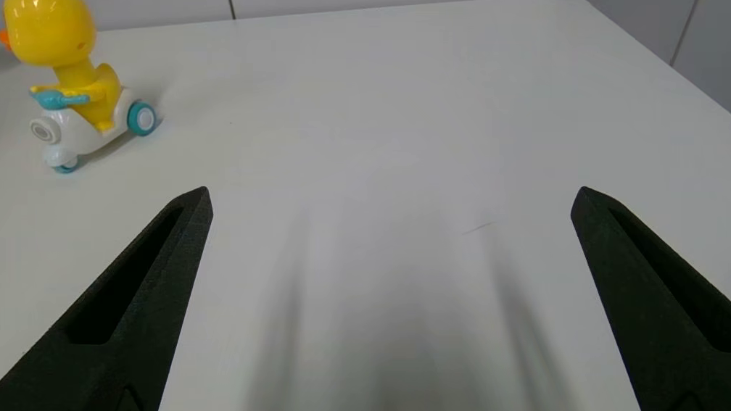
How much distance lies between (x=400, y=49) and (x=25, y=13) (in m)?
0.295

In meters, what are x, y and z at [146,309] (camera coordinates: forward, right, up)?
(0.088, -0.042, -0.020)

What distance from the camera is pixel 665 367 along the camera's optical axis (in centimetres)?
8.9

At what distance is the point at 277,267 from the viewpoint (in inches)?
9.78

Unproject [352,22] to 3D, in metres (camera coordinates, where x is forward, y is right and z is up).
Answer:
(0.507, -0.015, 0.195)

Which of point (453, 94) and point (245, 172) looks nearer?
point (245, 172)

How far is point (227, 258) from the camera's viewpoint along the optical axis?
25.4 cm

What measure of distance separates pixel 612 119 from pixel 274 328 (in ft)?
0.903

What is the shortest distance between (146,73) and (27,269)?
244 mm

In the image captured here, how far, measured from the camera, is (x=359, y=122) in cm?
35.5

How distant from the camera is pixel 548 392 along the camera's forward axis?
19.2 cm

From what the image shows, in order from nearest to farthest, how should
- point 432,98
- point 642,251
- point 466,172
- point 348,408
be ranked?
1. point 642,251
2. point 348,408
3. point 466,172
4. point 432,98

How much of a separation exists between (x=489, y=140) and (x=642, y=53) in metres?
0.197

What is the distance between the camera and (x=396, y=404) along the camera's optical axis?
190 millimetres

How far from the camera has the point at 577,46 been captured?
16.97 inches

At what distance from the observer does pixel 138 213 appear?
0.942ft

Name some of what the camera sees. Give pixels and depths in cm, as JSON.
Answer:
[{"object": "white tabletop", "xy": [389, 104], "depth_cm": 37.0}, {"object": "duck toy", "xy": [67, 67], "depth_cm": 29.7}]

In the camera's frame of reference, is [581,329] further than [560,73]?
No
